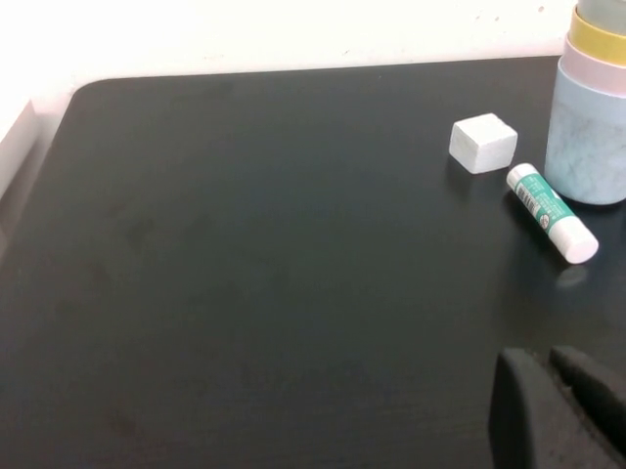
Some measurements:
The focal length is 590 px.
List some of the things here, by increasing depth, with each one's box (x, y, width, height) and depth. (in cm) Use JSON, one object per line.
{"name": "green white glue stick", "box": [507, 163, 92, 101], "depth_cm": 36.9}
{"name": "stacked pastel cup", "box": [545, 0, 81, 205], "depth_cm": 39.4}
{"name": "white cube", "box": [449, 113, 68, 61], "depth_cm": 43.5}

